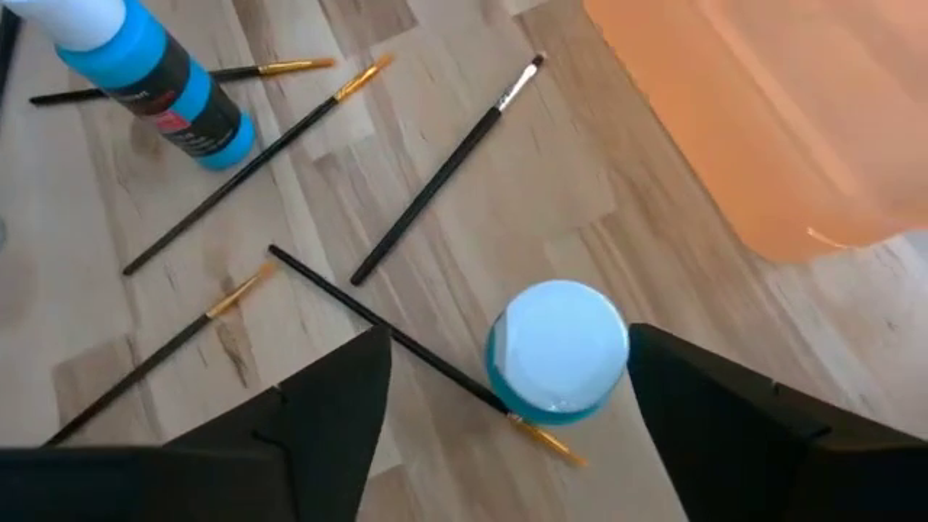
Input: If you counted objects on each side of the photo's vertical midline, which side's count, left or right, would include the white cap at <89, 31>? Answer in JSON.
Output: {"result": "left"}
Input: If the camera pans steadily, which direction, right or left, makes the small blue bottle at <113, 44> drop out of view soonest? Answer in JSON.
Output: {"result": "right"}
